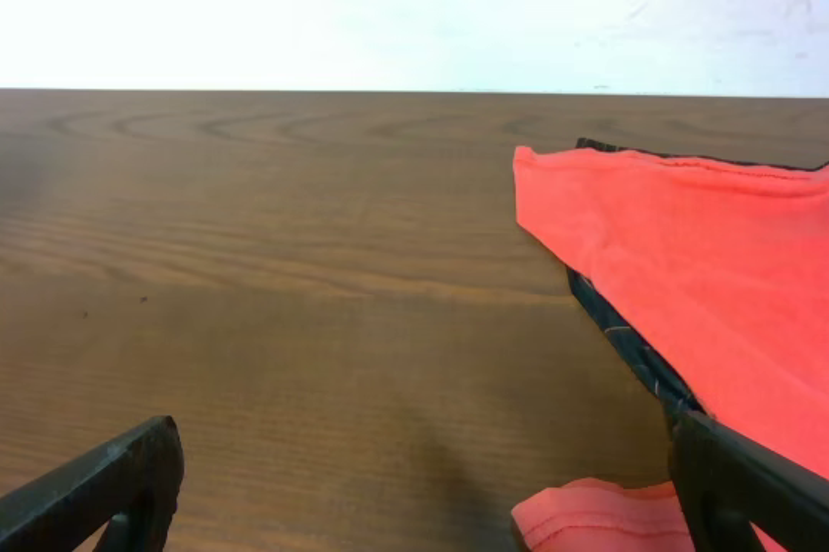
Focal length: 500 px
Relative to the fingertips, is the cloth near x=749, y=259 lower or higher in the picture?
higher

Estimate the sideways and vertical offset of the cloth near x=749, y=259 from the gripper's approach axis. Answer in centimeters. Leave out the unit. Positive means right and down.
[21.9, 5.8]

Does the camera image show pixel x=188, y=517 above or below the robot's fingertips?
below

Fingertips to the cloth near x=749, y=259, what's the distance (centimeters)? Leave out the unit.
32.8

